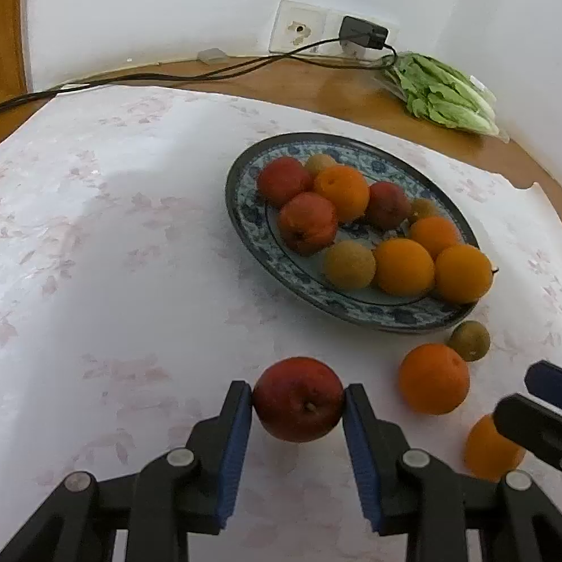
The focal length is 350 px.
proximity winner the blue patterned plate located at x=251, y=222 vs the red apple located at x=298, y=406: the red apple
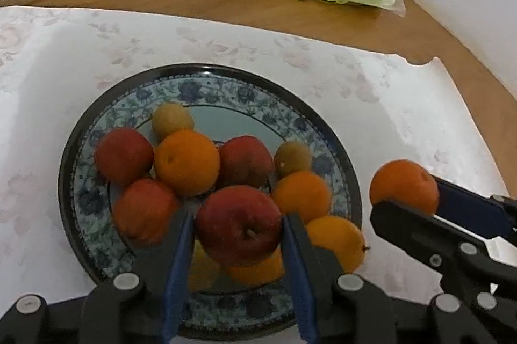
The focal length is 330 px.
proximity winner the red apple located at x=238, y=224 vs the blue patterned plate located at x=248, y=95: the red apple
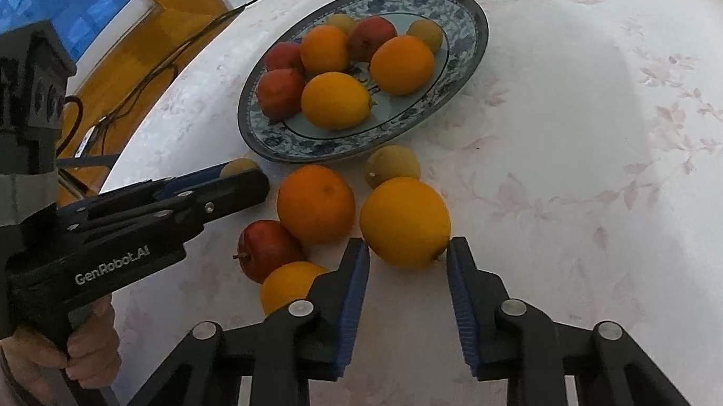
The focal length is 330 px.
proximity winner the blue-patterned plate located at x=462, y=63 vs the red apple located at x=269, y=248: the red apple
